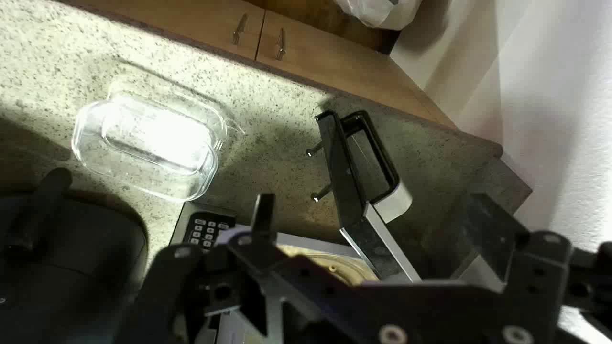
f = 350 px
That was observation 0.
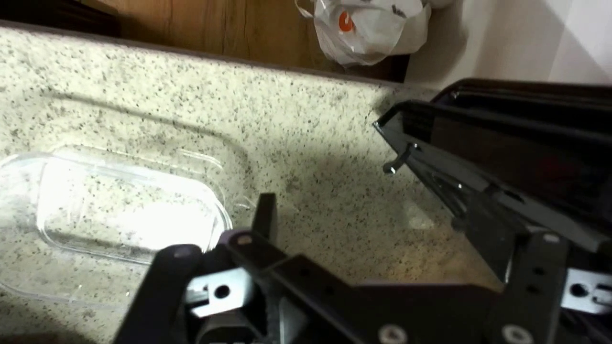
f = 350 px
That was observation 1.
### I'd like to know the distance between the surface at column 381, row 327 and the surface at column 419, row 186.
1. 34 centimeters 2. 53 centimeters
1

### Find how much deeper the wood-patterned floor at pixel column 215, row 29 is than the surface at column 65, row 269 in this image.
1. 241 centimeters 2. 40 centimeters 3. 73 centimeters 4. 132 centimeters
3

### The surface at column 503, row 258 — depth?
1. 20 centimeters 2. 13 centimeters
2

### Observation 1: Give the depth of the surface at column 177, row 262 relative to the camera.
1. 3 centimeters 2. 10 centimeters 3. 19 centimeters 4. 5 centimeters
2

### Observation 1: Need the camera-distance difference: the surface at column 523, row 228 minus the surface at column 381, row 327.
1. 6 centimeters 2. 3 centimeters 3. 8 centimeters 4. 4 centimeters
1

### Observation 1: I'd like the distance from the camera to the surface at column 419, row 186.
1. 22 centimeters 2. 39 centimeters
2

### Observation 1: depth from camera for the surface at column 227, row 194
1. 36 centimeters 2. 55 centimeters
1

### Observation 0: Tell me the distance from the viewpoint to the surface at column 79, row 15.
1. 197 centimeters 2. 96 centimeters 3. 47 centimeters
3

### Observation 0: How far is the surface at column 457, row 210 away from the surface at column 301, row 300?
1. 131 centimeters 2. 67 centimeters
2

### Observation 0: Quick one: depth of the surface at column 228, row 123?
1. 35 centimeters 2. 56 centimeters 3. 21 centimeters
2

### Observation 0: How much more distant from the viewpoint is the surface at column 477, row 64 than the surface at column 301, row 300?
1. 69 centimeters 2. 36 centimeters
1

